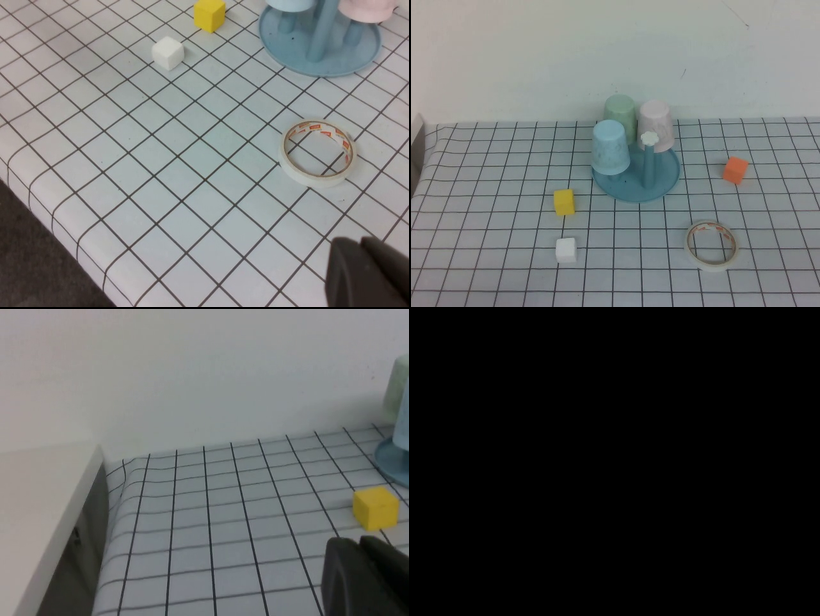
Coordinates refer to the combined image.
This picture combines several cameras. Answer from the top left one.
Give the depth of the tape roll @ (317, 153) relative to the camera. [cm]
Its depth is about 49.7 centimeters.
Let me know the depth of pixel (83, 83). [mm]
I'd say 552 millimeters.
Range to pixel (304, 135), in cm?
51.1 centimeters or so.
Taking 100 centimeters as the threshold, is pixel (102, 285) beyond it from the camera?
no
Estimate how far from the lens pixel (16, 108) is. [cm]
It's roughly 52.7 centimeters from the lens.
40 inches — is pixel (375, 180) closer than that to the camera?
yes
